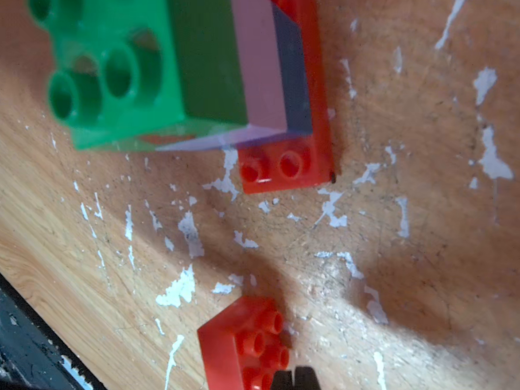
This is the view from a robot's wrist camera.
- Picture-wise, does getting the long red brick located at (292, 168) to the small loose red lego brick located at (233, 371) require moving it down or up?
1: down
2: up
- 1
- Compared with the long red brick located at (292, 168), which side is the green brick located at (118, 48) on in the image, left or right?
1: right
2: left
- 2
- To be at the small loose red lego brick located at (233, 371), must the green brick located at (118, 48) go farther from the camera or closer to it?
1: farther
2: closer
- 1
- Going by the picture alone, is the green brick located at (118, 48) up or down from the small loose red lego brick located at (233, 371)? Select one.
1: down
2: up
- 2
- depth check: moving the green brick located at (118, 48) to the long red brick located at (292, 168), does it go closer to the camera or farther from it?
1: closer
2: farther
- 2
- Which way along the left-right axis of the frame is the hand from the small loose red lego brick located at (233, 371)?
1: right
2: left
- 1
